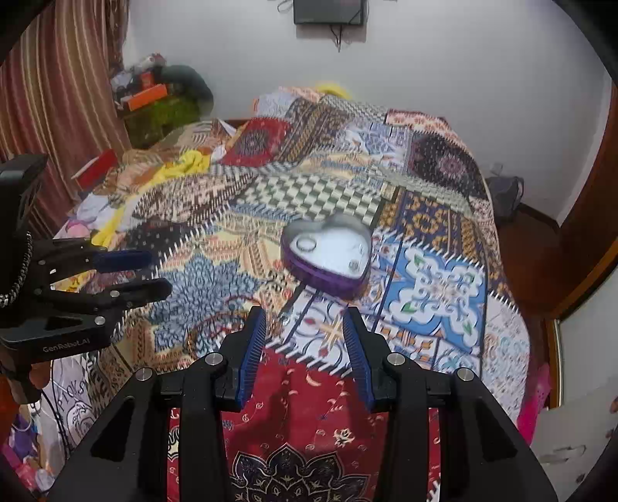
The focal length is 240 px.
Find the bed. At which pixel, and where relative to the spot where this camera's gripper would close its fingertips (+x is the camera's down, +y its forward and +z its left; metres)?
(424, 216), offset (-0.097, 0.203, -0.191)

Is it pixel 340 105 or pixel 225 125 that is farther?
pixel 225 125

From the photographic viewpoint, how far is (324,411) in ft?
0.472

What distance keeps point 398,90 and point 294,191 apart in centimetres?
130.0

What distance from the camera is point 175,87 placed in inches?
45.84

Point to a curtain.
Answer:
[58,85]

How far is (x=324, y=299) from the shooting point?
234 mm

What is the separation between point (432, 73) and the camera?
916 mm

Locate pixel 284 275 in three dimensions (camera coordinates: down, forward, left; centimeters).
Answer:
(2.2, 25.7, 1.8)

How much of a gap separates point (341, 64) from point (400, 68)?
357 mm

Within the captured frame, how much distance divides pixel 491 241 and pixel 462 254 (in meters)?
0.195

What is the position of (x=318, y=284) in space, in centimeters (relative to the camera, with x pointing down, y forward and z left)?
(2.9, 23.7, -1.7)

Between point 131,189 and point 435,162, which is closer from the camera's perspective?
point 435,162

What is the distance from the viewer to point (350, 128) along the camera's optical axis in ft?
2.004

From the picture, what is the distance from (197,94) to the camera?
1339mm

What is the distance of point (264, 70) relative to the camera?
47.66 inches

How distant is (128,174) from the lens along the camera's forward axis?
2.496 ft

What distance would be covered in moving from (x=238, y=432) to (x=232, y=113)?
189.8cm

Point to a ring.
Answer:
(306, 244)

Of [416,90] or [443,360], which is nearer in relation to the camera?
[443,360]
